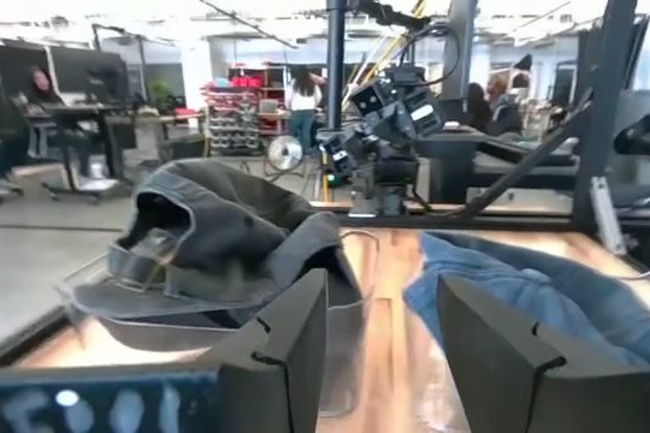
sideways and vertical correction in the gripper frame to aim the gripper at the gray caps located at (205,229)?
To center the gray caps located at (205,229) on the tool axis, the gripper moves 0.103 metres to the left and 0.033 metres down.

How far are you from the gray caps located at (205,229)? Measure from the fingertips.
About 0.170 metres from the gray caps located at (205,229).

